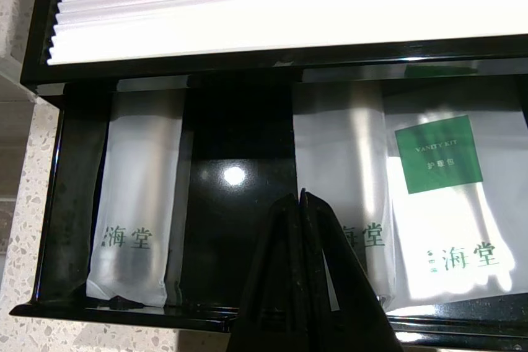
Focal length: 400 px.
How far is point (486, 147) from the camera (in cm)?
15.6
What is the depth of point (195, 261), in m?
0.19
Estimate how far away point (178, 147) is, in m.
0.19
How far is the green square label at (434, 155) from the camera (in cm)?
15.1
